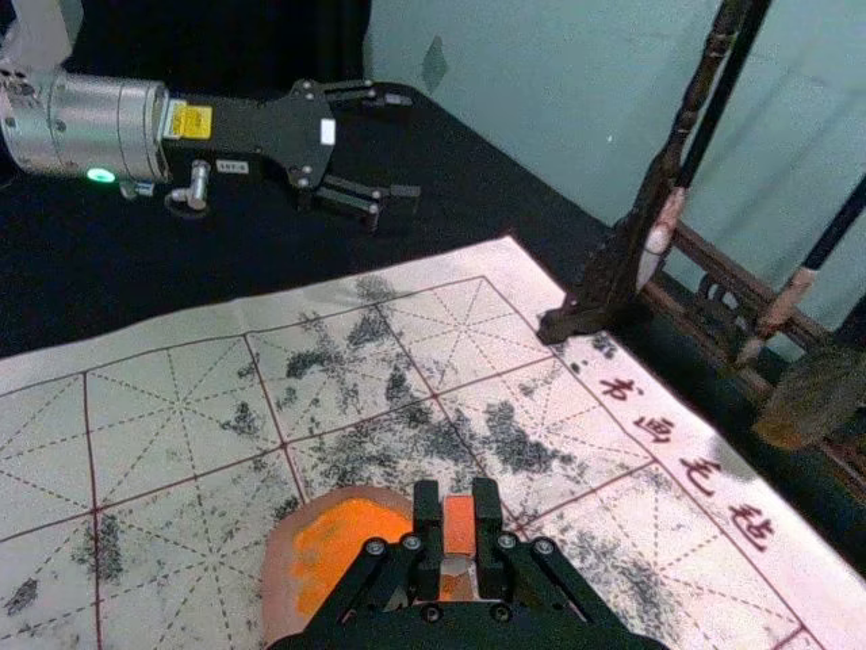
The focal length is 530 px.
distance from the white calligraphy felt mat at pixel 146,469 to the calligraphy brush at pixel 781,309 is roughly 34 centimeters
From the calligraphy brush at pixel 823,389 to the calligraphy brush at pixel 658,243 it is 12 centimeters.
